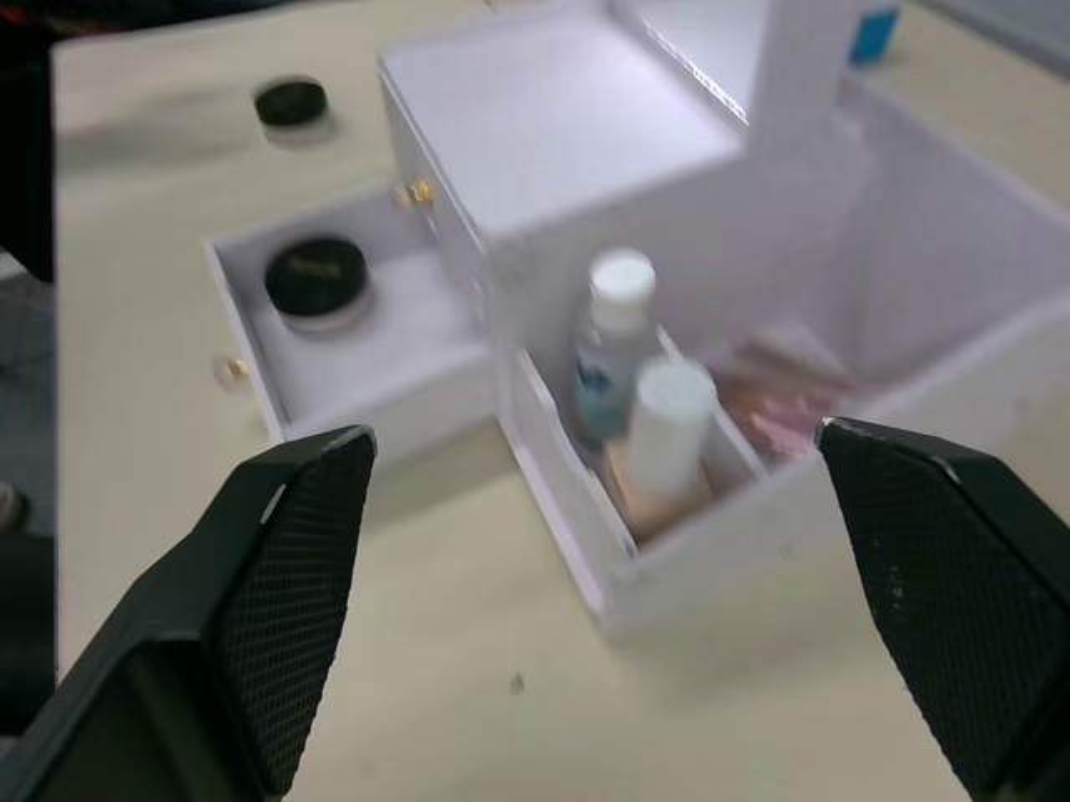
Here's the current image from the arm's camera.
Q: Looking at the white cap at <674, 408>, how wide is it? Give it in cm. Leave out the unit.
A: 2
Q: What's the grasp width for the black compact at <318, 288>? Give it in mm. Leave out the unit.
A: 49
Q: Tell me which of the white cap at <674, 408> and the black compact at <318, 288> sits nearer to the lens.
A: white cap
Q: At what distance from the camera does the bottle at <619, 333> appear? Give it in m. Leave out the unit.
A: 0.23
